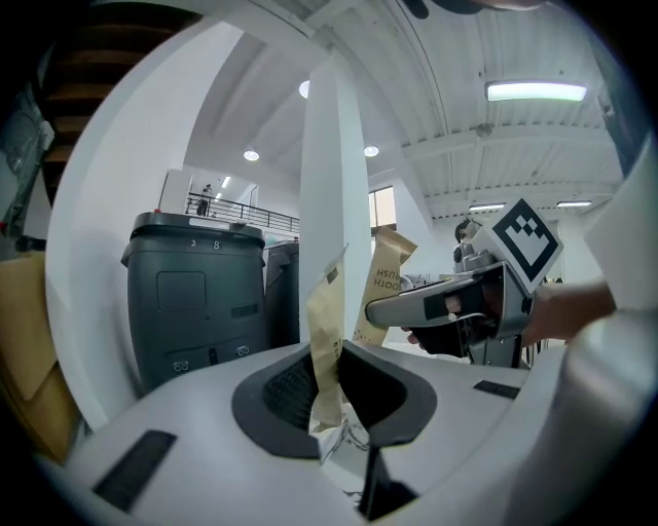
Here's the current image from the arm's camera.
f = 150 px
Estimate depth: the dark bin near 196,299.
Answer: 0.41 m
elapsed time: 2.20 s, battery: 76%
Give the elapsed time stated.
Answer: 2.20 s
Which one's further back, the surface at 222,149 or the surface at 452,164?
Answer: the surface at 222,149
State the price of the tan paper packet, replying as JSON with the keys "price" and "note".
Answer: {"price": null, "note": "The price can't be told from the photo."}
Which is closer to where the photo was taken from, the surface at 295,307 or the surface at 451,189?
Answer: the surface at 295,307
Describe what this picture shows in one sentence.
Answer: A wide-angle view from a gripper shows its jaws around a narrow tan paper packet, with another gripper holding a similar packet, a hand behind it, and large dark bins in a white, high-ceilinged room.
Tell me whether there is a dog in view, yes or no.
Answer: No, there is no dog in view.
